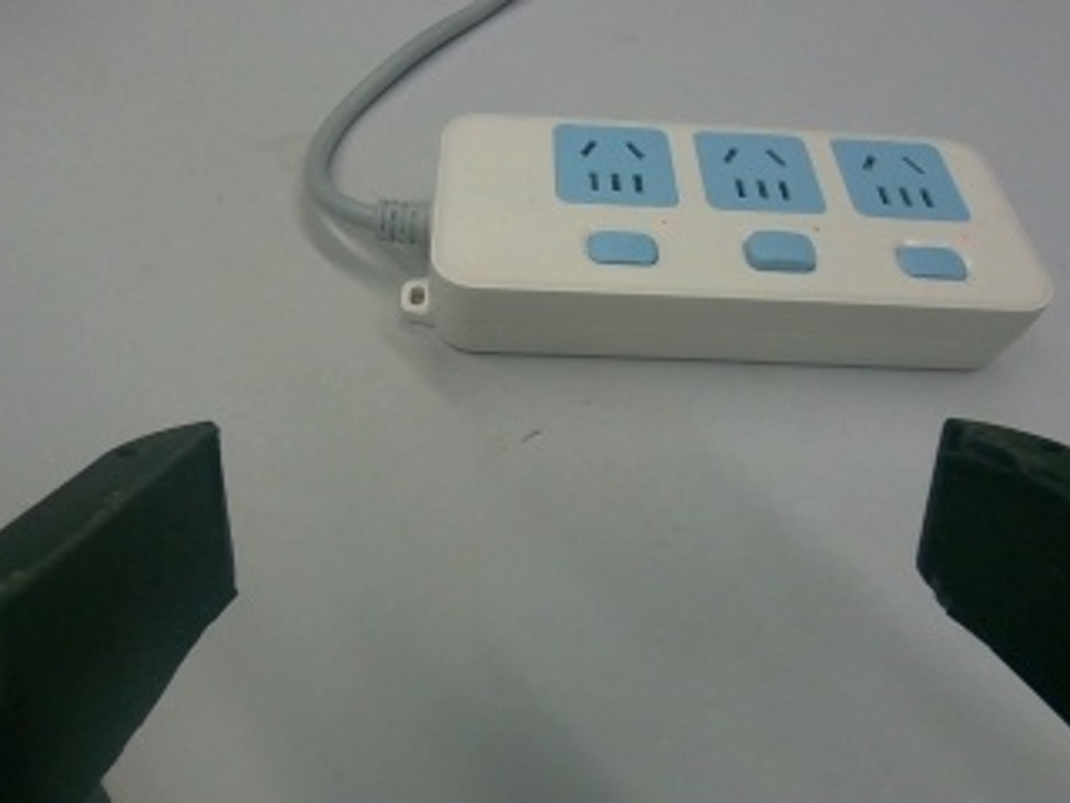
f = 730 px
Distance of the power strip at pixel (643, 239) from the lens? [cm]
about 19.3 centimeters
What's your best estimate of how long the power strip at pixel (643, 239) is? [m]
about 0.164 meters
